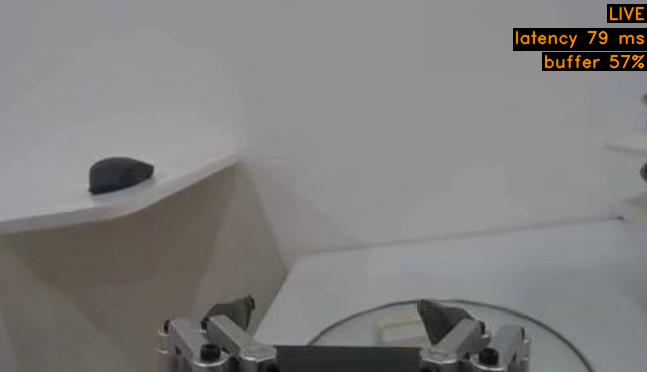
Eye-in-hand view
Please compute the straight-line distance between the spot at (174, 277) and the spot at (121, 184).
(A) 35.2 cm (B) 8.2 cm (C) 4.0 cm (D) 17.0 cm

A

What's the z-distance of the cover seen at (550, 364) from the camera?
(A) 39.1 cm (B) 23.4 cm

A

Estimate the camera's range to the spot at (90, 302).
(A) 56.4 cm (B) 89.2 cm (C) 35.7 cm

B

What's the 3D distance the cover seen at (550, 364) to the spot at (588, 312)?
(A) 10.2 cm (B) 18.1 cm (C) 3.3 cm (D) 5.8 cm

A

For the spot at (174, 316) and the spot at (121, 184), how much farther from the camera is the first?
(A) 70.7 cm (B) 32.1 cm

B

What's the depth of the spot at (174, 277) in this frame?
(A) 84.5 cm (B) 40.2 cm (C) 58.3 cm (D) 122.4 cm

A

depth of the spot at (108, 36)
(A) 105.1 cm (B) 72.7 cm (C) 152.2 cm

B

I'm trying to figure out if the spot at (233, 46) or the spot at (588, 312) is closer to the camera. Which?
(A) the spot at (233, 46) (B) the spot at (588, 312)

B

